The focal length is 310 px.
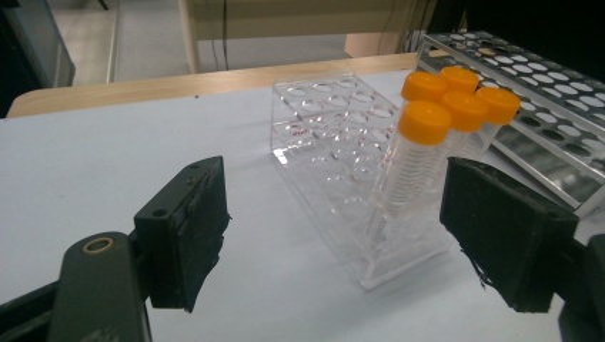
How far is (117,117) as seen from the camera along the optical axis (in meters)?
0.319

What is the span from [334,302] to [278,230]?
2.58 inches

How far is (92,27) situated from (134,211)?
2.941 meters

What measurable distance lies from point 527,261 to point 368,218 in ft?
0.340

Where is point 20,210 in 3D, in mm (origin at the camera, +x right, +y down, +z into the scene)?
(-205, 28, 223)

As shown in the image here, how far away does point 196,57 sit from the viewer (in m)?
1.520

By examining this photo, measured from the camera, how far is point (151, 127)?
0.312 m

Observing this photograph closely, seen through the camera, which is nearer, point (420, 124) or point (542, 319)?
point (420, 124)

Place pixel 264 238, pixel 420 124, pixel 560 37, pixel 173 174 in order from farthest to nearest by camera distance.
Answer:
pixel 560 37 > pixel 173 174 > pixel 264 238 > pixel 420 124

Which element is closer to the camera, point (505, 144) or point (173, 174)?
point (173, 174)

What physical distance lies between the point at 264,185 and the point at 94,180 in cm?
13.8

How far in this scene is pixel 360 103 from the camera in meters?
0.241

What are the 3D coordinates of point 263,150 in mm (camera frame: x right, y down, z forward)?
(-38, -20, 299)

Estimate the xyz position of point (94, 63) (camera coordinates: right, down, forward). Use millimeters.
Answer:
(-1334, -693, 1973)

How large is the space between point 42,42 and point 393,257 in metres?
1.642

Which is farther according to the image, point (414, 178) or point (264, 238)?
point (264, 238)

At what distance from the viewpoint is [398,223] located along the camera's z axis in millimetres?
157

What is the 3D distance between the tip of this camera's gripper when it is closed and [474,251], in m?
0.050

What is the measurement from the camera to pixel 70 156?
0.271 m

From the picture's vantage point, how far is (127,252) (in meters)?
0.061

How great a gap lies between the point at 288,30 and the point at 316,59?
758 millimetres

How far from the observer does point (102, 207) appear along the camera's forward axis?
23.2cm

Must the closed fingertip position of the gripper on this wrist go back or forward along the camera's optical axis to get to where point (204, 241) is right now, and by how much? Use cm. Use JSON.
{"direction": "back", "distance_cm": 3.3}

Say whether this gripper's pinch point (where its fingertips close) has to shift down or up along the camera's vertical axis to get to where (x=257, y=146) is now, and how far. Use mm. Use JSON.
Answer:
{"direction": "up", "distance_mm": 26}

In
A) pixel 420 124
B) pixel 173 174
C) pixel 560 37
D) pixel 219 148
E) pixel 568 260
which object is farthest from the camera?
pixel 560 37

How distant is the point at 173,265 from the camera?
2.62 inches

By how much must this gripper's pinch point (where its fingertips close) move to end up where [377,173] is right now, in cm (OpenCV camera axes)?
(3.4, -0.1, 7.0)
